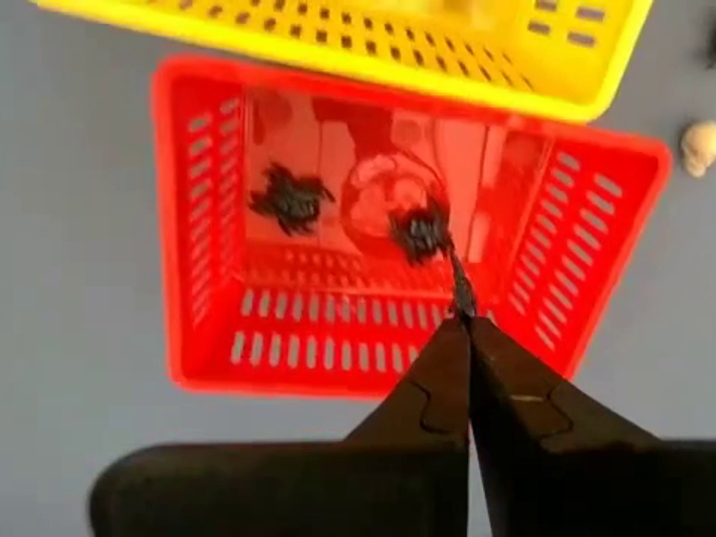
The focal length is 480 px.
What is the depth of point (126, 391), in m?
0.24
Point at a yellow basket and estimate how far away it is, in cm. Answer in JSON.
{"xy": [527, 57], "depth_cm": 17.0}
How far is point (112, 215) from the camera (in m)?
0.20
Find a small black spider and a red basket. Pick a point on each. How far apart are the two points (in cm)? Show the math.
Small black spider: pixel (416, 228), depth ≈ 21.2 cm
Red basket: pixel (305, 315), depth ≈ 20.9 cm
Offset in the image plane ≈ 6.1 cm
Depth offset = 21.2 − 20.9 = 0.3 cm
Distance = √(offset in the image plane² + depth offset²) = √(6.1² + 0.3²) = 6.1 cm
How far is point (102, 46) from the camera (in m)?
0.17
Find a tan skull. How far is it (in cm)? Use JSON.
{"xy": [703, 140], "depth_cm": 20.6}
